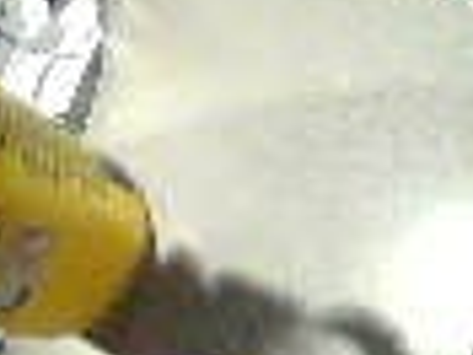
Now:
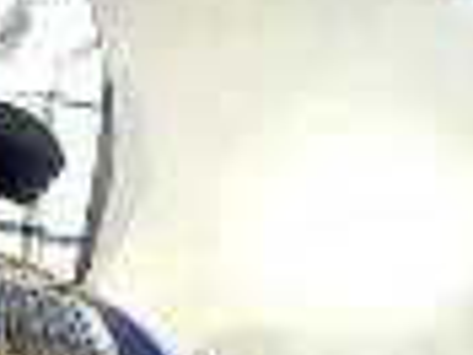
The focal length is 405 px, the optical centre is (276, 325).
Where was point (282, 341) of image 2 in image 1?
[181, 120]
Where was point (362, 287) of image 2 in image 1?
[245, 57]
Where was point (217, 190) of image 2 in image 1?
[155, 60]
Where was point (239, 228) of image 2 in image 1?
[164, 71]
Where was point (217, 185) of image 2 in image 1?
[156, 58]
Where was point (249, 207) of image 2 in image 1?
[173, 57]
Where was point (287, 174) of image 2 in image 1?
[201, 28]
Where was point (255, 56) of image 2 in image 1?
out of view
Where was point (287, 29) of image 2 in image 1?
out of view
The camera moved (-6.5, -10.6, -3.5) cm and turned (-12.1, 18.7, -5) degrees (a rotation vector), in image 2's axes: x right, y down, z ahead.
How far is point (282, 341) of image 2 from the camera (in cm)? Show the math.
Match in image 1: (181, 120)
Lens distortion: too large to triangulate
Depth by eye ≈ 13.2 cm
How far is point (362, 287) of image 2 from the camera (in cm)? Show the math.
Match in image 1: (245, 57)
Lens distortion: too large to triangulate
Depth by eye ≈ 12.9 cm
